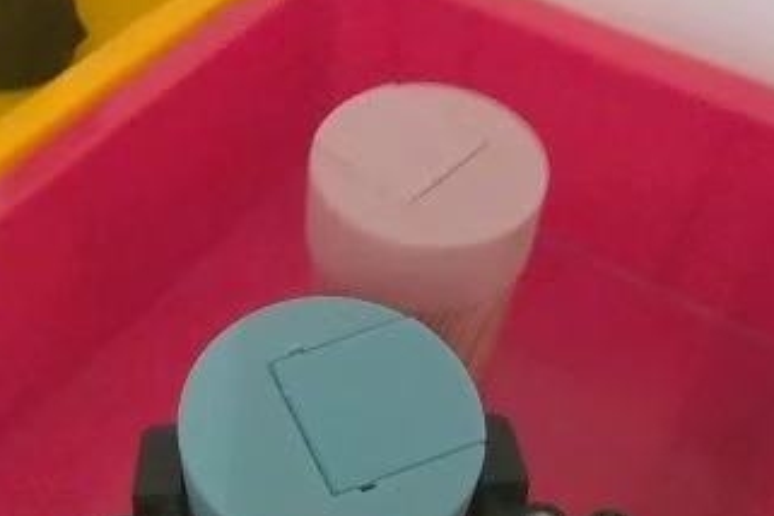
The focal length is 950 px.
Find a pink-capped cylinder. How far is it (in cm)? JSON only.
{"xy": [427, 186], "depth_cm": 19.0}
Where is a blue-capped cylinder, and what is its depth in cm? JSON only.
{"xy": [331, 430], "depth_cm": 15.3}
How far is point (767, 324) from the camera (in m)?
0.256
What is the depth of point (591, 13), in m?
0.305
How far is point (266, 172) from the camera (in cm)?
28.9
